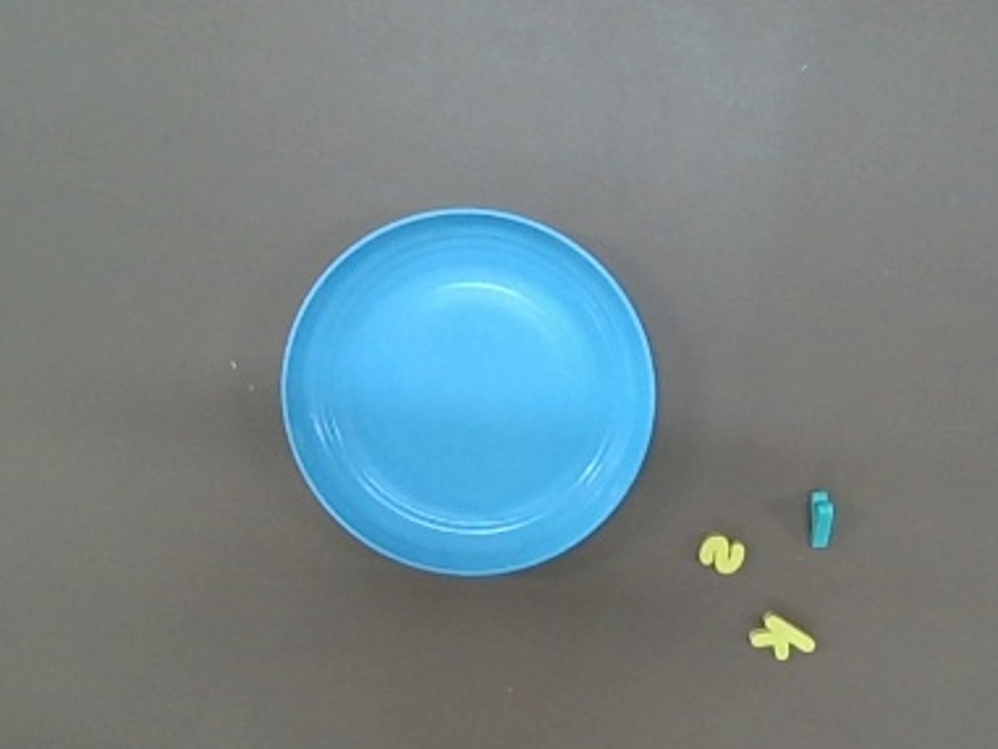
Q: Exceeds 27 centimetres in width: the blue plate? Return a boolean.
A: False
